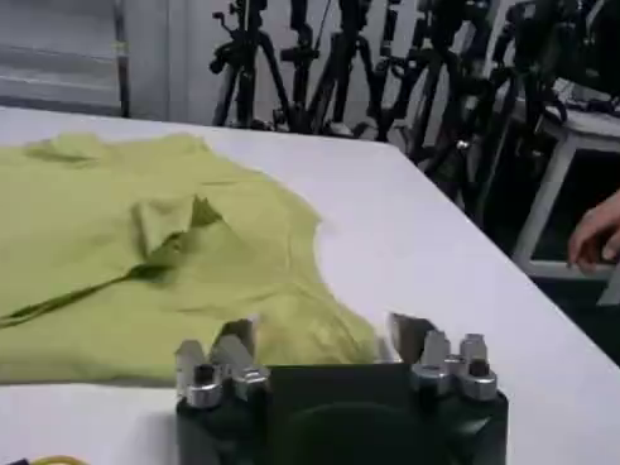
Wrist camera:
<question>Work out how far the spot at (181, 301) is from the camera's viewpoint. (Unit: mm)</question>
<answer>around 250 mm</answer>
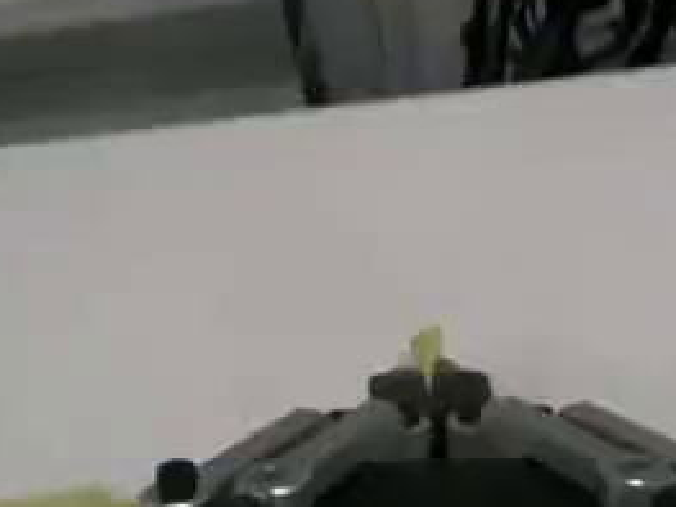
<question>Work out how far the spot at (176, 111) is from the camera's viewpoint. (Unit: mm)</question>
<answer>around 1278 mm</answer>
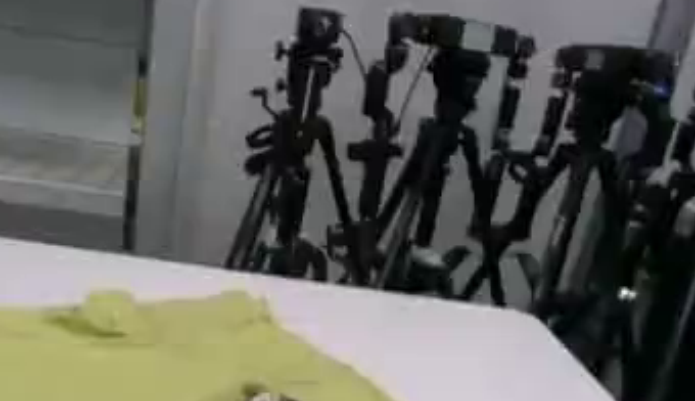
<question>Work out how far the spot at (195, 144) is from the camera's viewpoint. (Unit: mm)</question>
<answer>around 1605 mm</answer>
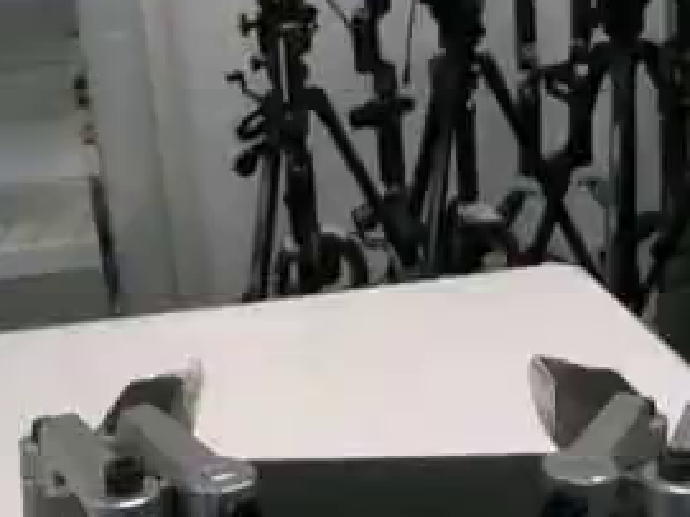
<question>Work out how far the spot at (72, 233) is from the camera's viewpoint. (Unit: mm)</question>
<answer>around 1186 mm</answer>
